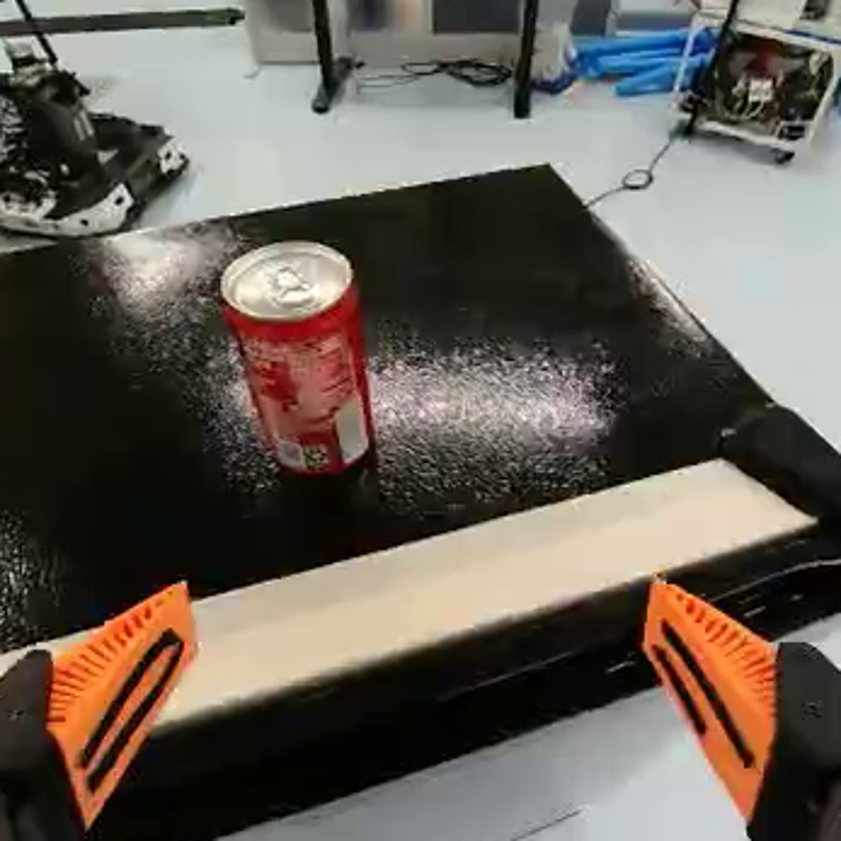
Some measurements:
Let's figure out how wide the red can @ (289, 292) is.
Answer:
5.2 centimetres
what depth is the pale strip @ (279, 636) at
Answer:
24.9 centimetres
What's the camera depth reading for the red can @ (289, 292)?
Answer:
24.0 centimetres
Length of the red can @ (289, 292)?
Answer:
11.2 centimetres
